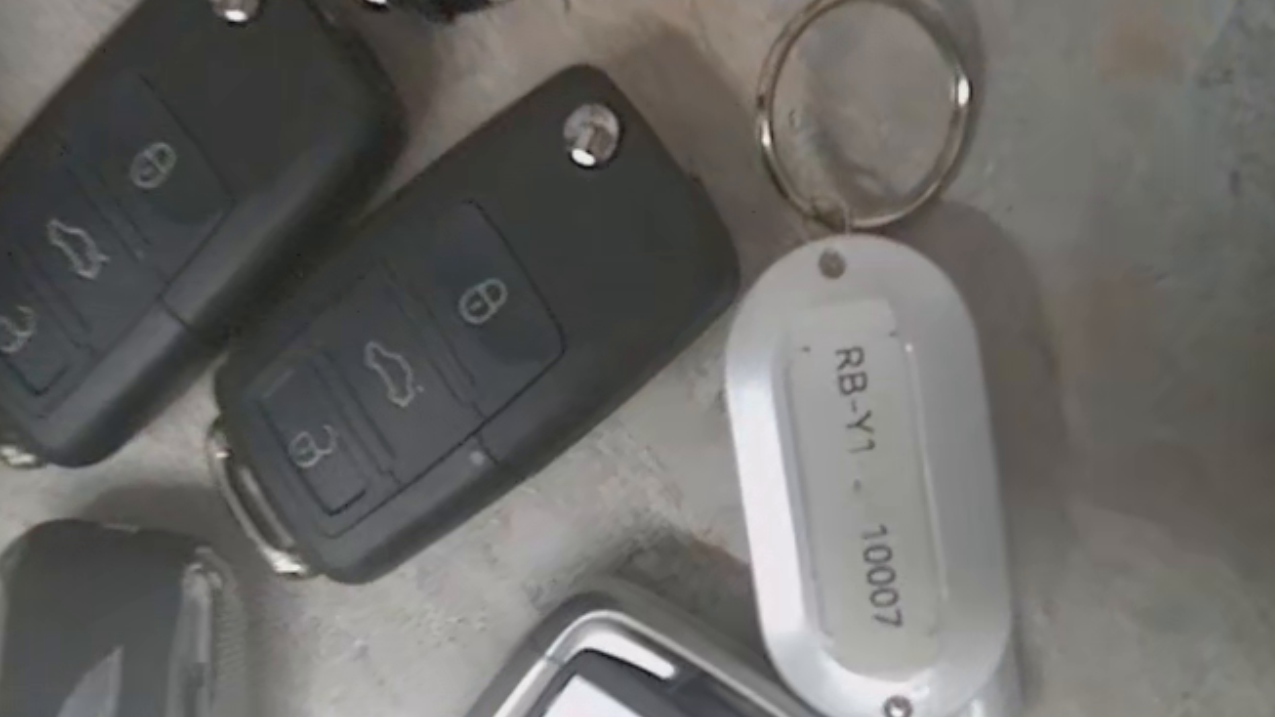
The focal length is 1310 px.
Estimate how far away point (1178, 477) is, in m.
0.16
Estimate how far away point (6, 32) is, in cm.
18.2
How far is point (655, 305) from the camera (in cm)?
15.3
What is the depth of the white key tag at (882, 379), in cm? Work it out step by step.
Actual size ≈ 3.0 cm
Edge pixels: (728, 392), (983, 371)
Size in the image = √((983 − 728)² + (392 − 371)²) = 256 px
Distance from the camera = focal length × actual size ÷ size in the image = 1310 × 3.0 ÷ 256 = 15.4 cm
